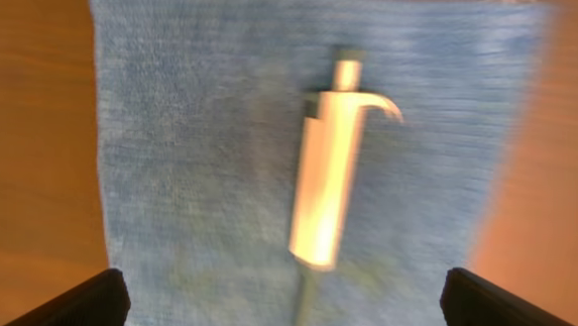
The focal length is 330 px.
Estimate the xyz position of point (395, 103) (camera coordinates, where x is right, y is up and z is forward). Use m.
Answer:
(0.068, 0.038, 0.210)

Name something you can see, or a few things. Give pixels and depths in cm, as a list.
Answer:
- cloth (183, 137): 23.2 cm
- pipette (324, 188): 21.4 cm

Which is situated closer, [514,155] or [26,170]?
[514,155]

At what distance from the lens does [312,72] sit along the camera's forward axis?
21.2 centimetres

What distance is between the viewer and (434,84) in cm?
20.5

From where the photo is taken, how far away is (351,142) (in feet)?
0.69

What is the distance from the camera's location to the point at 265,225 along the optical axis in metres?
0.24

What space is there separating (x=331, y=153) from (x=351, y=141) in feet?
0.05

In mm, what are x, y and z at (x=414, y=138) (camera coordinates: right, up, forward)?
(81, 16, 214)

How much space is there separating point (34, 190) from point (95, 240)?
64 mm

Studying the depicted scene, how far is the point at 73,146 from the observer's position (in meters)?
0.24

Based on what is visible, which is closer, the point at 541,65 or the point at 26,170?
the point at 541,65

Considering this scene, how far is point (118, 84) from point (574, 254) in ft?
1.09

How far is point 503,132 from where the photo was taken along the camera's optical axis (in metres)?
0.21

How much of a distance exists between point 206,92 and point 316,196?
103 millimetres

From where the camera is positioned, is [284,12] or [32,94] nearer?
[284,12]

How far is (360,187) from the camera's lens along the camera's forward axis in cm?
22.6

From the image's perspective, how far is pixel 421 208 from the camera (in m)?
0.23
